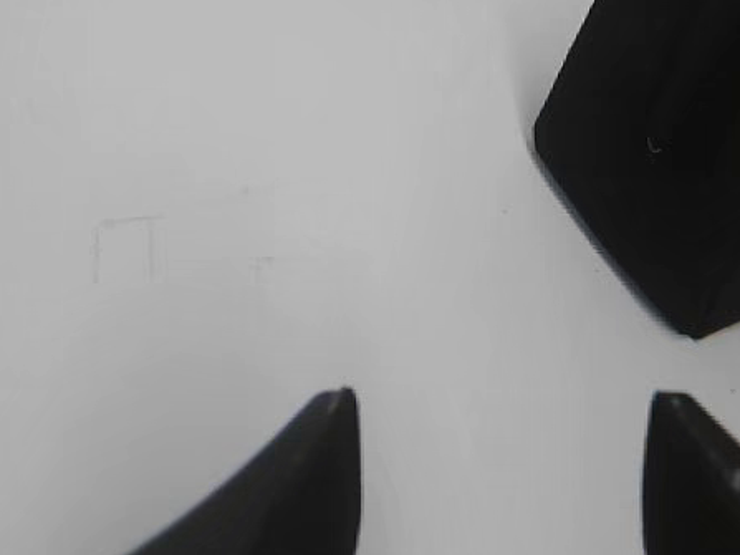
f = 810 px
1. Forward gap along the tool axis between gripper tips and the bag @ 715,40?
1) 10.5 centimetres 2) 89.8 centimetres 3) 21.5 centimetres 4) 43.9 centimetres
3
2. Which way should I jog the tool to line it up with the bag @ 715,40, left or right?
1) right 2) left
1
